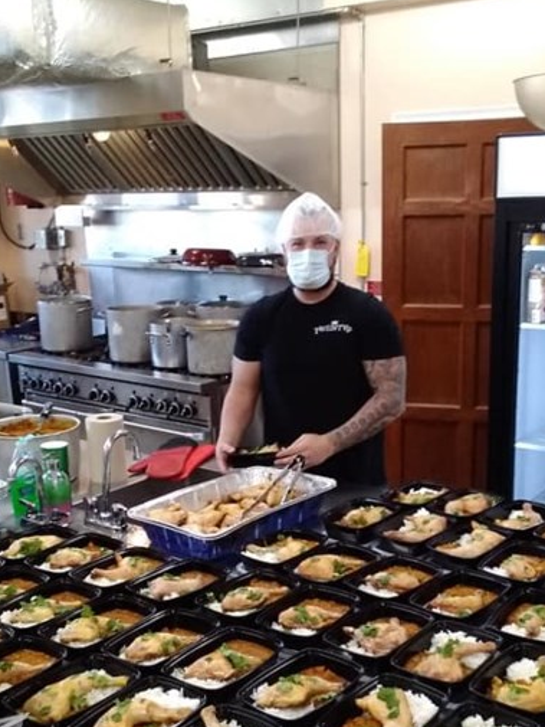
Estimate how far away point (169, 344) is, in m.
5.203
